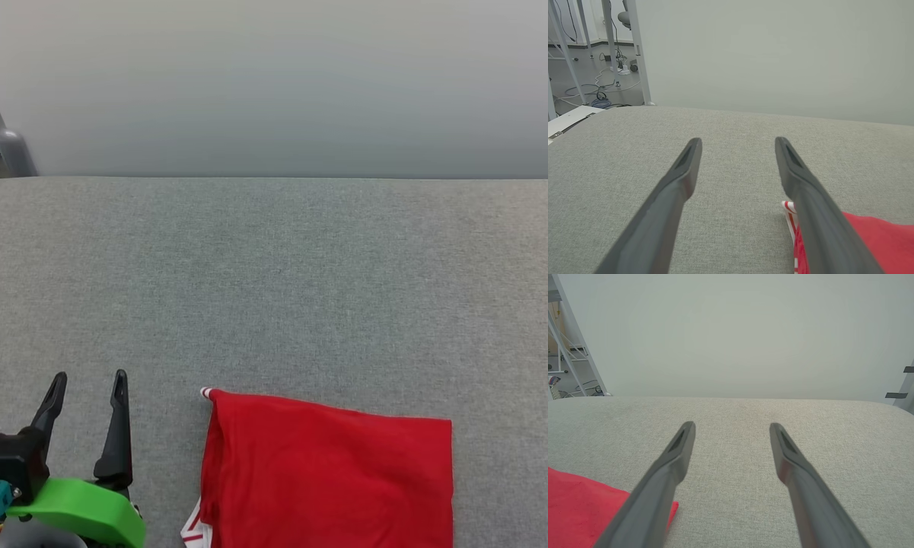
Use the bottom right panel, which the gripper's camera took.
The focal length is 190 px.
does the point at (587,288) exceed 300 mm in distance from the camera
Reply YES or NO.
YES

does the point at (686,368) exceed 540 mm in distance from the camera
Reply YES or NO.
YES

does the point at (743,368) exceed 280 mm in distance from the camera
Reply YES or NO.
YES

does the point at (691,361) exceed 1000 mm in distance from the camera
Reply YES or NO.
NO

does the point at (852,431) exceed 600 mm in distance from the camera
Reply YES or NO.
NO

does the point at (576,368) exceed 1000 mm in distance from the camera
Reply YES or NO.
YES

